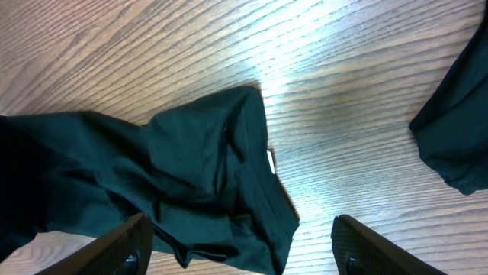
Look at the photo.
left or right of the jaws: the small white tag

right

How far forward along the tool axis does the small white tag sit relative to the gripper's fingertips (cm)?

approximately 16.4cm

